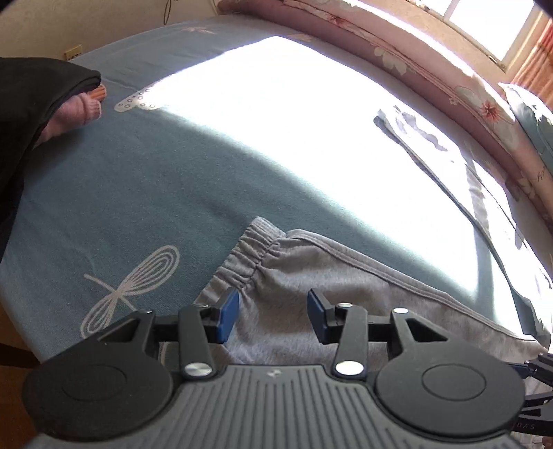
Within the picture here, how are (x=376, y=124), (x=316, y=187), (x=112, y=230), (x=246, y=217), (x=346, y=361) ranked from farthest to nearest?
(x=376, y=124) → (x=316, y=187) → (x=246, y=217) → (x=112, y=230) → (x=346, y=361)

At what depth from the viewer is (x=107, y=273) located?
0.175 meters

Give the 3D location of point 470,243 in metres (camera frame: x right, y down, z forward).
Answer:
(0.321, 0.017, 0.335)

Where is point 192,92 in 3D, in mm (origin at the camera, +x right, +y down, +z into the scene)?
(-120, -206, 323)

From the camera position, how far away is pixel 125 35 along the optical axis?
40.8 cm

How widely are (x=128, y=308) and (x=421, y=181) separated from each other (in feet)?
1.408

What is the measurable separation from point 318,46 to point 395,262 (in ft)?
2.200

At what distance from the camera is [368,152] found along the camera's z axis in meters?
0.360

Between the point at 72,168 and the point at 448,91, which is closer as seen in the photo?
the point at 72,168

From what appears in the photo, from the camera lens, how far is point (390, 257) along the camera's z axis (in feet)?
0.874

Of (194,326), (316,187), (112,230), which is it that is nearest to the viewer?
(194,326)

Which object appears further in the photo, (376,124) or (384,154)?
(376,124)

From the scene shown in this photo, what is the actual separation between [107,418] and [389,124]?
1.706ft

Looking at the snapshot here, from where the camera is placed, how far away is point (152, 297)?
0.589 feet

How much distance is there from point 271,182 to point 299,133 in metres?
0.107

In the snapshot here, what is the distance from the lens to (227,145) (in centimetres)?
28.2

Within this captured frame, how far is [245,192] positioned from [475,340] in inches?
13.37

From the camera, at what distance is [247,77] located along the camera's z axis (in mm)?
383

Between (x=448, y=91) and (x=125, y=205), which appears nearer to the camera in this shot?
(x=125, y=205)

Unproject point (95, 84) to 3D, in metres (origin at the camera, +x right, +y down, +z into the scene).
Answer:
(-0.208, -0.173, 0.209)

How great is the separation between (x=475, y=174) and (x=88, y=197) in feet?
2.347

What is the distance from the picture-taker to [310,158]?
1.018ft

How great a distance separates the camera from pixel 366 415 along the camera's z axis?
42 millimetres
